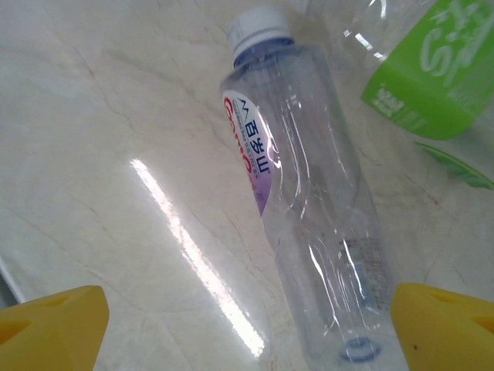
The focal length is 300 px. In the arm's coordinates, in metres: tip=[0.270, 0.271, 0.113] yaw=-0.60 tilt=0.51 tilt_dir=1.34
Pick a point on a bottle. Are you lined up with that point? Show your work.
Bottle: pixel (282, 107)
Spot straight below the gripper: (278, 245)
Gap right in the picture ≈ 0.008 m
Gap up in the picture ≈ 0.071 m
Picture right, in the arm's axes = (cos(yaw), sin(yaw)) = (cos(-0.60), sin(-0.60)) = (0.825, -0.565)
Picture up, in the arm's axes = (-sin(yaw), cos(yaw)) = (0.565, 0.825)
Move = gap right × picture right + gap up × picture up = 0.008 × (0.825, -0.565) + 0.071 × (0.565, 0.825) = (0.047, 0.054) m
Target = tip + move = (0.270, 0.271) + (0.047, 0.054) = (0.317, 0.325) m
Distance to move = √(0.047² + 0.054²) = 0.072 m
Lined up (within 0.02 m)? 0.072 ≥ 0.02, so no
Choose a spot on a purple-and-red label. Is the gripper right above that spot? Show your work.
Purple-and-red label: pixel (249, 129)
Spot straight below the gripper: (278, 245)
Gap right in the picture ≈ -0.007 m
Gap up in the picture ≈ 0.062 m
Picture right, in the arm's axes = (cos(yaw), sin(yaw)) = (cos(-0.60), sin(-0.60)) = (0.825, -0.565)
Picture up, in the arm's axes = (-sin(yaw), cos(yaw)) = (0.565, 0.825)
Move = gap right × picture right + gap up × picture up = -0.007 × (0.825, -0.565) + 0.062 × (0.565, 0.825) = (0.029, 0.055) m
Target = tip + move = (0.270, 0.271) + (0.029, 0.055) = (0.299, 0.326) m
Distance to move = √(0.029² + 0.055²) = 0.062 m
Lined up (within 0.02 m)? 0.062 ≥ 0.02, so no
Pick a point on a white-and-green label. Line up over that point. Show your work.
White-and-green label: pixel (433, 86)
Spot straight below the gripper: (278, 245)
Gap right in the picture ≈ 0.065 m
Gap up in the picture ≈ 0.073 m
Picture right, in the arm's axes = (cos(yaw), sin(yaw)) = (cos(-0.60), sin(-0.60)) = (0.825, -0.565)
Picture up, in the arm's axes = (-sin(yaw), cos(yaw)) = (0.565, 0.825)
Move = gap right × picture right + gap up × picture up = 0.065 × (0.825, -0.565) + 0.073 × (0.565, 0.825) = (0.095, 0.023) m
Target = tip + move = (0.270, 0.271) + (0.095, 0.023) = (0.365, 0.294) m
Distance to move = √(0.095² + 0.023²) = 0.098 m
Lined up already (within 0.02 m)? 0.098 ≥ 0.02, so no
